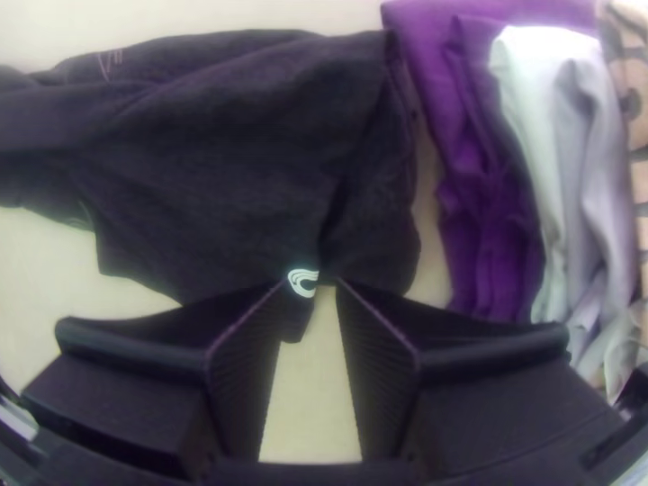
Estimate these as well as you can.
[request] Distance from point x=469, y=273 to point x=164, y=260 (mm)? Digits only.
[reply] 196
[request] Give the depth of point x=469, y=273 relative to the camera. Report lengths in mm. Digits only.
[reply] 181
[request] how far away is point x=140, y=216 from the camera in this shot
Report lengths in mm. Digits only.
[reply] 175
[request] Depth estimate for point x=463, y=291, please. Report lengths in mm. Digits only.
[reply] 190
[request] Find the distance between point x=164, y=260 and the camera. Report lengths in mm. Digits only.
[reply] 183
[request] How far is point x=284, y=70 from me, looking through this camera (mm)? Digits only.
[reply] 126
